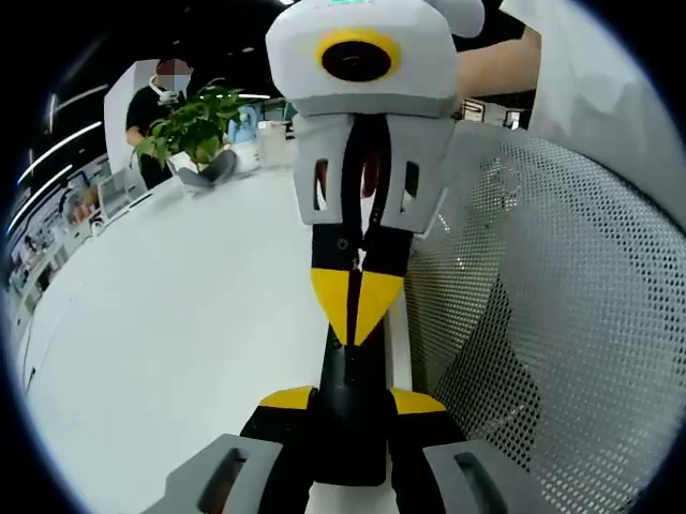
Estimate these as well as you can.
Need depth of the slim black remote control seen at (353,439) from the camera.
Close to 8.3 centimeters.
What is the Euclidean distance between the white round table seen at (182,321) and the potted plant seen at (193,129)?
Roughly 55.5 centimeters in a straight line.
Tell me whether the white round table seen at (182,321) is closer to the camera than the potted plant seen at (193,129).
yes
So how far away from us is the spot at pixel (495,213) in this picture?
16.1 centimeters, roughly.
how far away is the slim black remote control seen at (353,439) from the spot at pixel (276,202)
~37.0 centimeters
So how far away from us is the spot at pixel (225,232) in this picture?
Roughly 28.6 centimeters.
